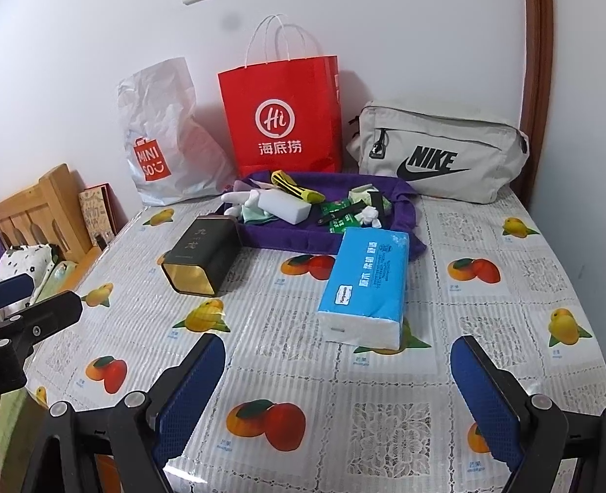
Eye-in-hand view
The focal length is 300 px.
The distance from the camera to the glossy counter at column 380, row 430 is 24.2 cm.
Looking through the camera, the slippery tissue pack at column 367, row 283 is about 32.4 cm away.
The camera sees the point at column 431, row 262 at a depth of 41.6 cm.
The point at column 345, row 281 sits 33.4 cm from the camera.
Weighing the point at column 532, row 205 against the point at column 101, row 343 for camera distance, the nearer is the point at column 101, row 343.
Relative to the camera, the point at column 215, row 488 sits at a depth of 21.1 cm.
